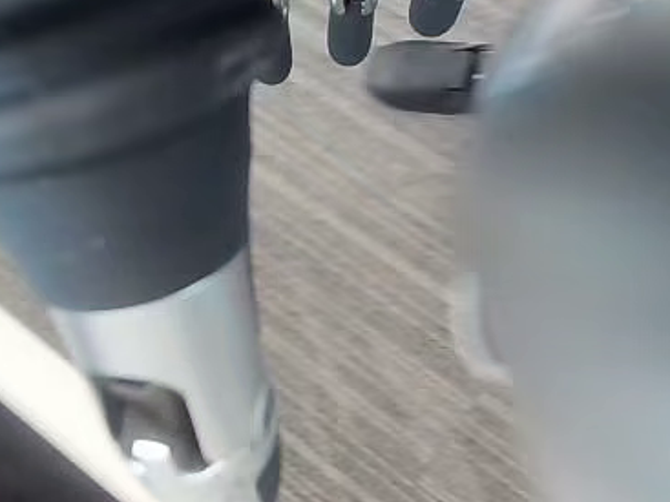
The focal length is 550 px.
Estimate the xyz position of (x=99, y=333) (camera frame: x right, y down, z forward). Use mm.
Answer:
(-28, 10, 63)

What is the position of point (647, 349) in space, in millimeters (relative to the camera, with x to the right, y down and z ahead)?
(61, 19, 119)

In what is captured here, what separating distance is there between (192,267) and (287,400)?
584 mm

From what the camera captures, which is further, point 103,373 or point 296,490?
point 296,490

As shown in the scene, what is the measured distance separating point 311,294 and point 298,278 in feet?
0.08

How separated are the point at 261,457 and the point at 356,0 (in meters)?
0.13

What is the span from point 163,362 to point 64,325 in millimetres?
13

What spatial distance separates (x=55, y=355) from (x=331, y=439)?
370mm

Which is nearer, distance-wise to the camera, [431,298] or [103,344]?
[103,344]

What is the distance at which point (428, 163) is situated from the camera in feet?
1.93

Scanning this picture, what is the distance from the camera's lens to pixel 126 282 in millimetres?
60

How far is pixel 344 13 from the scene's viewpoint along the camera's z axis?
0.569ft

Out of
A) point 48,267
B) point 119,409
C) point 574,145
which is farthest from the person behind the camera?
point 574,145

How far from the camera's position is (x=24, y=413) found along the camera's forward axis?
1.970 ft

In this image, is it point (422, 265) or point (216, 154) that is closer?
point (216, 154)

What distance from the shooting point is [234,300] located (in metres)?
0.07

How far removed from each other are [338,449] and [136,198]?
0.60m

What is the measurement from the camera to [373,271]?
0.60 meters

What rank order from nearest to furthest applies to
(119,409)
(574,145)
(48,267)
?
1. (48,267)
2. (119,409)
3. (574,145)

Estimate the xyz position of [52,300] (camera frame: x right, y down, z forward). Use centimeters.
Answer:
(-3.3, 0.6, 6.1)

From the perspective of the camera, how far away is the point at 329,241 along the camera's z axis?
0.61 meters

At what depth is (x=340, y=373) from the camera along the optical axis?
0.61 m

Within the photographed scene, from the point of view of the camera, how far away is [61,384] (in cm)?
66.5
